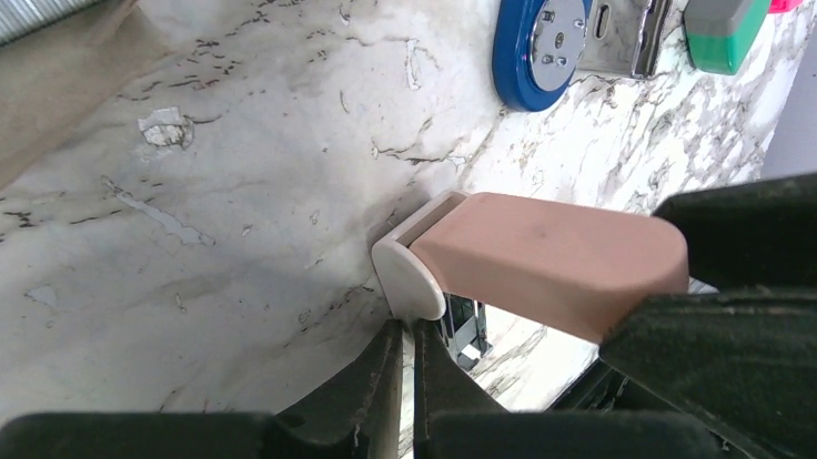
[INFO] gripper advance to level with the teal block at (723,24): 13.0 cm.
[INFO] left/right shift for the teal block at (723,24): 13.4 cm right.
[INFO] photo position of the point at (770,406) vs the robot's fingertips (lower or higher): Lower.
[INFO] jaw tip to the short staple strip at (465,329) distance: 1.8 cm.
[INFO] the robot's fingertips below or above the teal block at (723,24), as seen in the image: Below.
